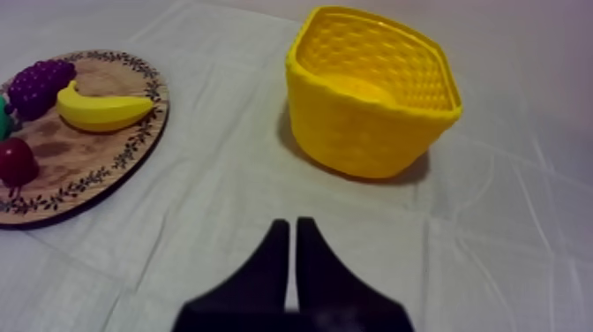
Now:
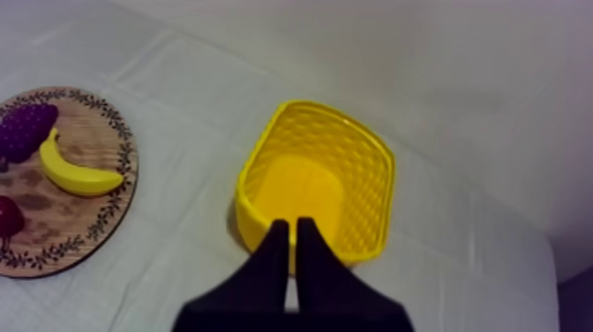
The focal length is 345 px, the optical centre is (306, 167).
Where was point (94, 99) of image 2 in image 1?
[114, 54]
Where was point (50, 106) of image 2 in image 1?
[67, 63]
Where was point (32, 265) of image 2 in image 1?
[45, 207]
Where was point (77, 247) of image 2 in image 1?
[101, 179]
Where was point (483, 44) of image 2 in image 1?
out of view
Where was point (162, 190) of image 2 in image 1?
[199, 116]
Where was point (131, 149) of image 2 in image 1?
[159, 84]
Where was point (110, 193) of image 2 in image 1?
[139, 123]
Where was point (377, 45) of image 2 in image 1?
out of view
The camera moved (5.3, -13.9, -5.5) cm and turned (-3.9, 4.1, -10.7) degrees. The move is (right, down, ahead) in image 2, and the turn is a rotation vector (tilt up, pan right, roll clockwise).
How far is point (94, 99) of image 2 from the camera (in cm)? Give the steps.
Same point in image 1: (114, 54)
Lens distortion: too large to triangulate
Depth by eye ~ 44.4 cm
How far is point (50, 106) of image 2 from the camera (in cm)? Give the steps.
Same point in image 1: (67, 63)
Lens distortion: too large to triangulate
Depth by eye ~ 39.2 cm
